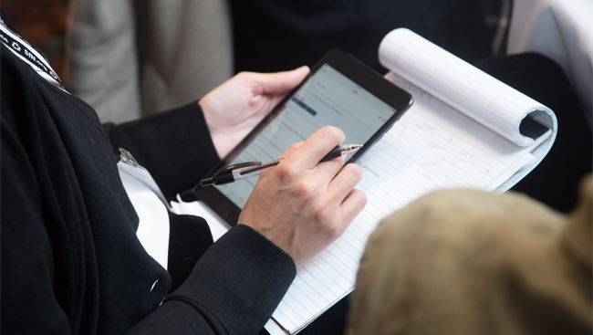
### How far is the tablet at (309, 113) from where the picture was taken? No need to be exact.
45 cm

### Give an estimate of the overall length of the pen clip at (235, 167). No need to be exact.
4 cm

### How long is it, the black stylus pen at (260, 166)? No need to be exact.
13 cm

